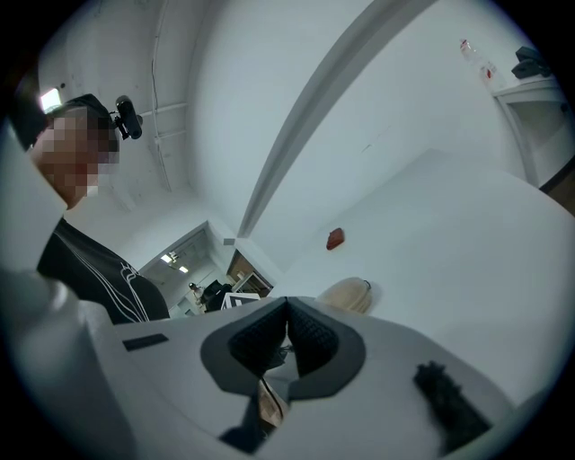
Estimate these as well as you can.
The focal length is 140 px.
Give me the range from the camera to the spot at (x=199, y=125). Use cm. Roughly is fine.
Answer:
119
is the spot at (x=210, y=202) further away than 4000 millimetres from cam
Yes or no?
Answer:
No.
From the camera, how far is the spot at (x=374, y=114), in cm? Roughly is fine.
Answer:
56
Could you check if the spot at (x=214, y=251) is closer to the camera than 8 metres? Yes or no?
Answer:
Yes.
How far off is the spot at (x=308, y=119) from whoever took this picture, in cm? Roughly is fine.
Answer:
78
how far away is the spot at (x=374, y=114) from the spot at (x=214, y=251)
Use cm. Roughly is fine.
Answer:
547
